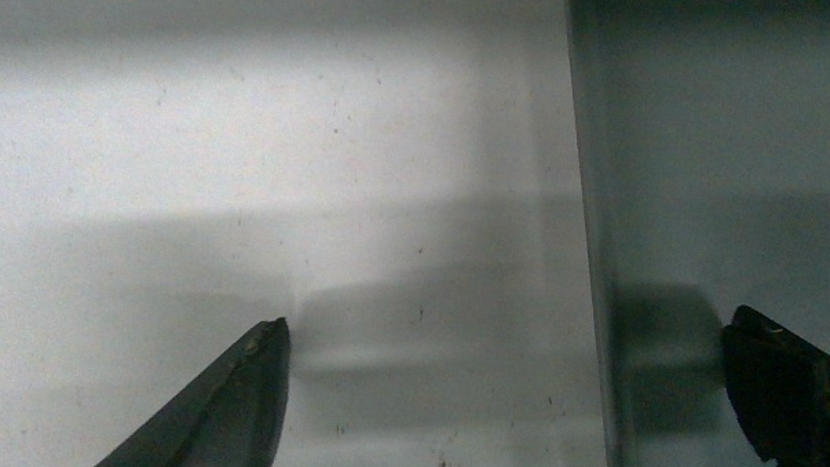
Input: With a tolerance of 4 cm, is the gripper pointed at the tray near 730,146?
Output: No
Input: Ignoring left-right and up-down, how far ahead of the fingers along the gripper's axis is the tray near 730,146 (cm)?
Output: 2.9
